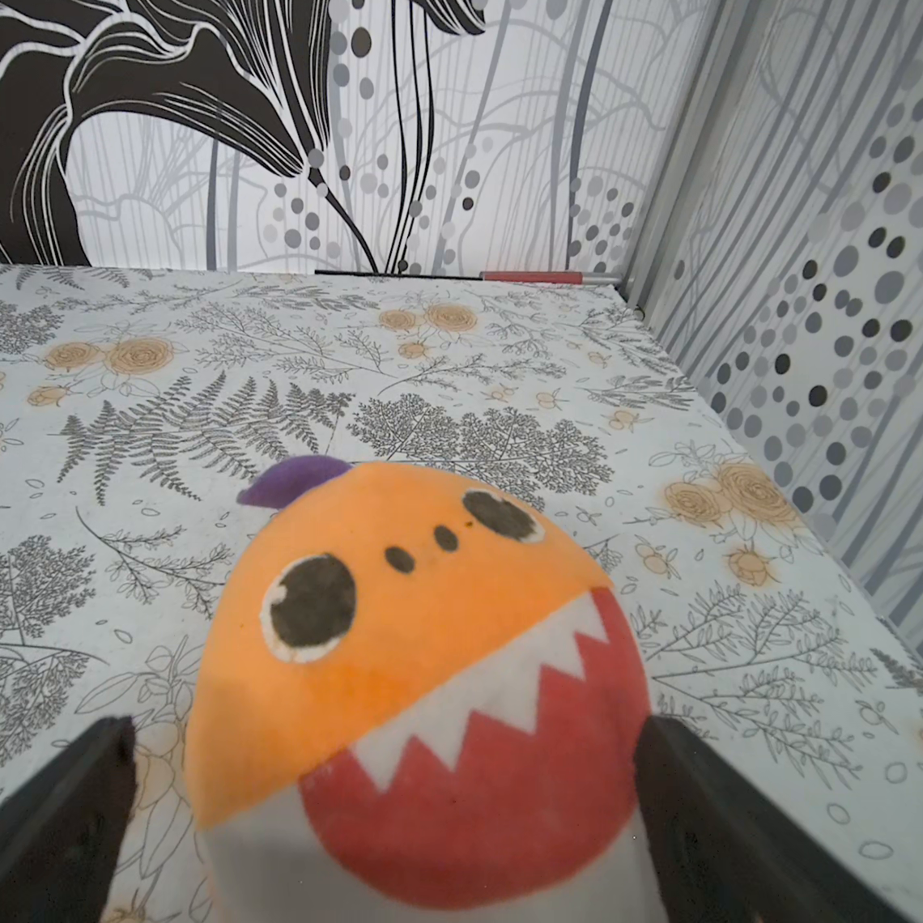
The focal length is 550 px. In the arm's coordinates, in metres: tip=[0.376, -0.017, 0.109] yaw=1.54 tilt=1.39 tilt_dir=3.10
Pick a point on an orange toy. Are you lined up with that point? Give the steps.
Orange toy: at (373, 623)
Spot straight below the gripper: (387, 764)
Error right in the picture: about -0.003 m
Error up in the picture: about 0.023 m
Picture right, in the arm's axes = (cos(yaw), sin(yaw)) = (cos(1.54), sin(1.54)) = (0.031, 1.000)
Picture up, in the arm's axes = (-sin(yaw), cos(yaw)) = (-1.000, 0.031)
Move = error right * picture right + error up * picture up = -0.003 * (0.031, 1.000) + 0.023 * (-1.000, 0.031) = (-0.023, -0.002) m
Target = tip + move = (0.376, -0.017) + (-0.023, -0.002) = (0.353, -0.019) m
Distance to move = sqrt((-0.023)^2 + (-0.002)^2) = 0.023 m
Lined up (within 0.02 m)? 0.023 >= 0.02, so no
